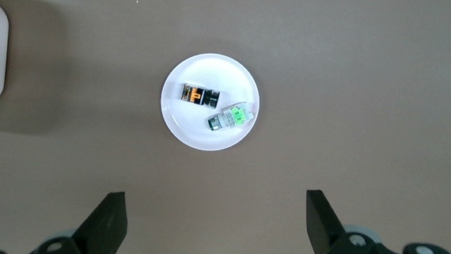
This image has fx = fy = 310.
Identify whether the plate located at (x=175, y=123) is left or right of the gripper in the image. left
How far in the gripper's pointing direction does the plate lie beyond the fingertips in centimetres? Round it. Just the number. 41
What lateral correction lines the TCP up with the orange switch located at (x=200, y=96) in centimetres? Round it. Just the number. Count right as positive. -5
Euclidean distance, fingertips → the green switch located at (x=230, y=119) in centimetres? Round it. Just the number. 41
